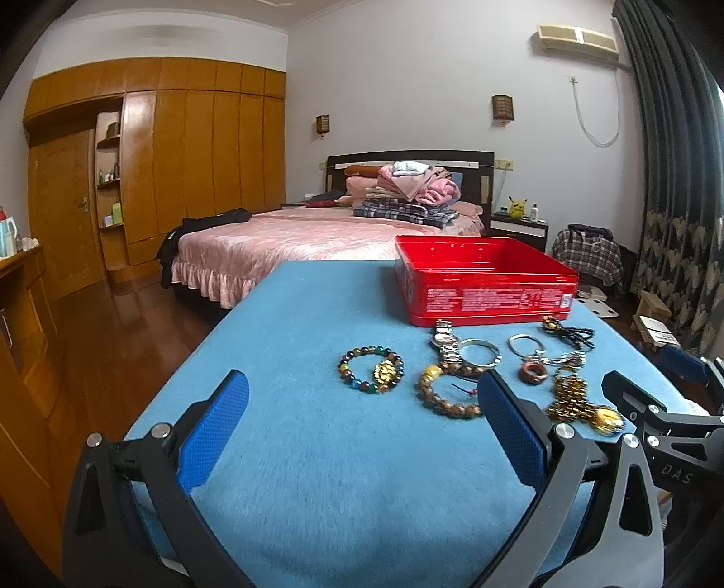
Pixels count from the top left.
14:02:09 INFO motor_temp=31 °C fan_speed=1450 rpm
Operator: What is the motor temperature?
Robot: The motor temperature is 31 °C.
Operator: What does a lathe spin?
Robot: The workpiece.
Operator: How far apart are point (198, 240) and point (324, 530) in real space, point to point? (Unit: m) Number only.
Robot: 1.52
Operator: distance between the red tin at pixel (487, 296) and the blue table at pixel (294, 452)? (Unit: m) Number only.
Robot: 0.26
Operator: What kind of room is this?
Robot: It is a bedroom with a large bed and wooden wardrobes.
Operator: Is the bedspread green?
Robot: No, it's pink.
Operator: Estimate the real-world distance between point (592, 205) and point (141, 182). (Unit: m) Number only.
Robot: 4.25
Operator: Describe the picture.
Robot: Bracelets and other jewelry lie beside an open red container on a blue surface, with gripper jaws in front and a bed behind.
Operator: Calculate the distance from point (379, 69) to point (370, 240). (Unit: m) Number only.
Robot: 2.60
